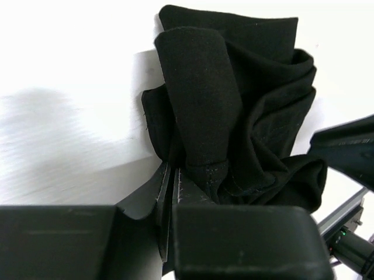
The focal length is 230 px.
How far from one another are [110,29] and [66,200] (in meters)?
0.10

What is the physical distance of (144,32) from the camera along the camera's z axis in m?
0.13

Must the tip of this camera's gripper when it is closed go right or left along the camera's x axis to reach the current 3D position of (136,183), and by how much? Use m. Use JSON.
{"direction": "left", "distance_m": 0.028}

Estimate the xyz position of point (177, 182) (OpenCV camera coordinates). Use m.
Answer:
(-0.003, 0.019, 0.107)

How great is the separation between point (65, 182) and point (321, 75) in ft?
0.87

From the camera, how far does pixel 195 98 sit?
123mm

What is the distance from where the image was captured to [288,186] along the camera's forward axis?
8.25 inches

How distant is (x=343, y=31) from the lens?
0.789 ft

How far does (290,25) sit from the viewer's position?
0.18m

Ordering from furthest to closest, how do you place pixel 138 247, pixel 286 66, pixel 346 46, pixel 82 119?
pixel 346 46
pixel 286 66
pixel 82 119
pixel 138 247

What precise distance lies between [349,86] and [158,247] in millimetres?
321

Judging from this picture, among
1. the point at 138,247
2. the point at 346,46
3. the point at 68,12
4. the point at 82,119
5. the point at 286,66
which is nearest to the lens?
the point at 138,247

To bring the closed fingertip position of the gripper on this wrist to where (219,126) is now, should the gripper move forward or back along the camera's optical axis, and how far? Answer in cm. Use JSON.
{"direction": "back", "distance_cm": 1.8}

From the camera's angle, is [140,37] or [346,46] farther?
[346,46]

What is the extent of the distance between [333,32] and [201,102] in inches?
7.88

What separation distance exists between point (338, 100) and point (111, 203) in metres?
0.29

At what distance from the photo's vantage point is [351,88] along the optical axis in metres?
0.29

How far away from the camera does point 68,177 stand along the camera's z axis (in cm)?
13.6

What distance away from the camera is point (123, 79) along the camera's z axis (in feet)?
0.44

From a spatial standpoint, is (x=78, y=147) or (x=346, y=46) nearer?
(x=78, y=147)

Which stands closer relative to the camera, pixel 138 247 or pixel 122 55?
pixel 138 247

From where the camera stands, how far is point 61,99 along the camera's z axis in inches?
4.74

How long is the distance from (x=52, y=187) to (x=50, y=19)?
0.09 metres

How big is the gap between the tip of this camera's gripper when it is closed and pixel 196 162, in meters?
0.03

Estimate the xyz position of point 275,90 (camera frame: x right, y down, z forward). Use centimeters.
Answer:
(7.1, -3.9, 17.3)

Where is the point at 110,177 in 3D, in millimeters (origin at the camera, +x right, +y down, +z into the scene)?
(-47, 23, 151)

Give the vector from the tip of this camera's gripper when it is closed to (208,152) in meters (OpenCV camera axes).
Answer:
(0.020, -0.011, -0.021)
